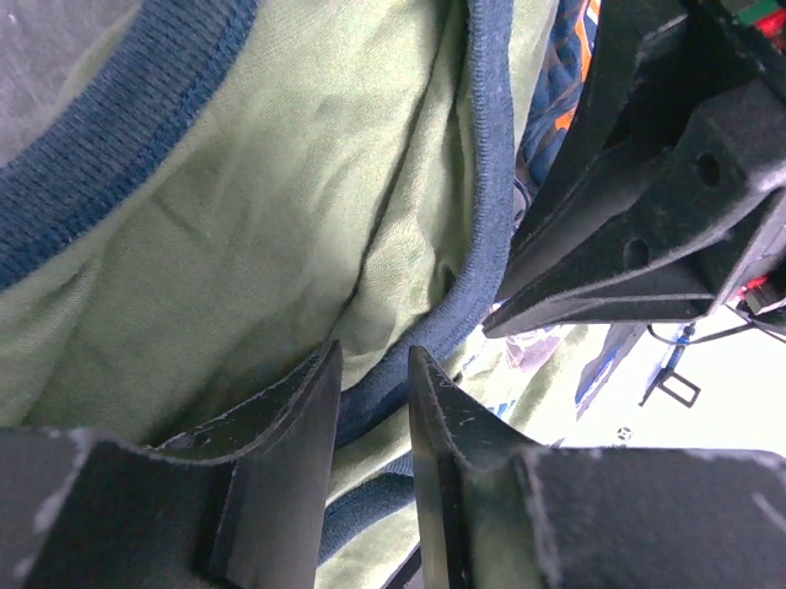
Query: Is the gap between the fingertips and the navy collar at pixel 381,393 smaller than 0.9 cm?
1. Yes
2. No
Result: 2. No
